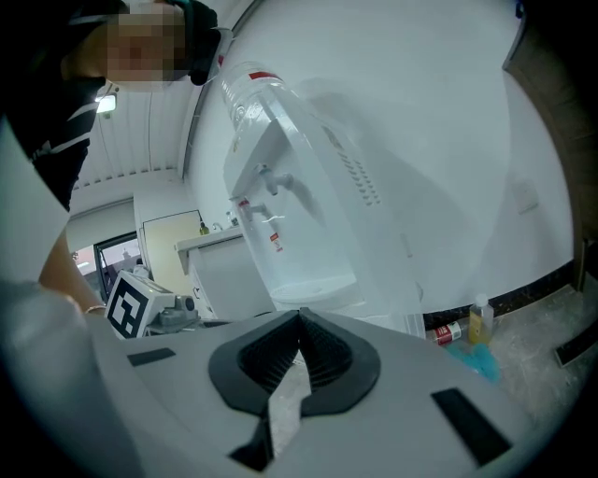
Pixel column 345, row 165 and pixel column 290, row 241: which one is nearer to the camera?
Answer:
Pixel column 345, row 165
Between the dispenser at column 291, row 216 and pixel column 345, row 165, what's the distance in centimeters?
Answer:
Roughly 14.4 centimetres
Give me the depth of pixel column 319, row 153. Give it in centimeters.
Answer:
Roughly 18.4 centimetres
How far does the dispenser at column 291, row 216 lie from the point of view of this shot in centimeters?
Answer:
Roughly 28.1 centimetres
